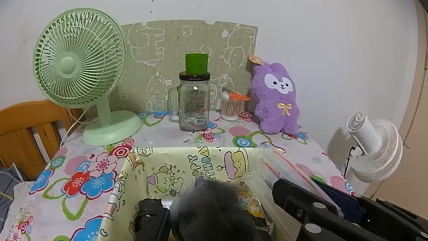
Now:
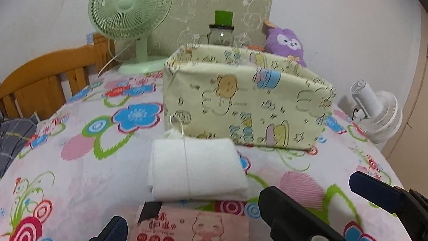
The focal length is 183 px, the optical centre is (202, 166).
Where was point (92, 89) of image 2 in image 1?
[53, 172]
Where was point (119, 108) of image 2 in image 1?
[76, 224]
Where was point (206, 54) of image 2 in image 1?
[162, 162]
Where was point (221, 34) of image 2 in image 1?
[195, 88]
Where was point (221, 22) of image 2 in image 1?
[194, 69]
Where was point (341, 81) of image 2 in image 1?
[336, 114]
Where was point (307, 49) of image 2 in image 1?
[299, 84]
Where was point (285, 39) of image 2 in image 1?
[274, 81]
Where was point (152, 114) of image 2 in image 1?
out of view
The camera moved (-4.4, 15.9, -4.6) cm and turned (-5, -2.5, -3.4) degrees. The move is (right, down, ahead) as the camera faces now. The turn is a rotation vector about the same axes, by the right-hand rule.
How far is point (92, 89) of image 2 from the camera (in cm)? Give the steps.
In image 1: (53, 172)
Lens distortion: too large to triangulate
Depth by eye ~ 36.9 cm
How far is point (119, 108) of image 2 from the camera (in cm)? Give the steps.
In image 1: (76, 224)
Lens distortion: too large to triangulate
Depth by eye ~ 28.7 cm
